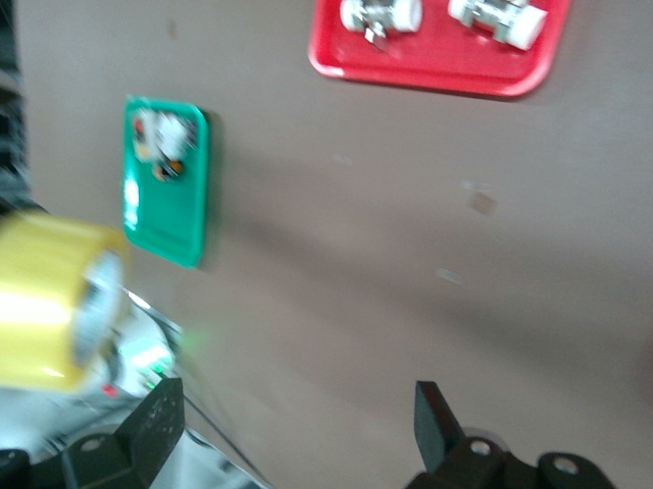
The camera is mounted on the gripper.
Query: For the TCP to reach the tape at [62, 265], what translation is needed in the TCP frame (cm)? Use a full sentence.
Result: The gripper-frame move from the fingertips to the tape is 16.1 cm left, 3.7 cm up and 9.6 cm forward.
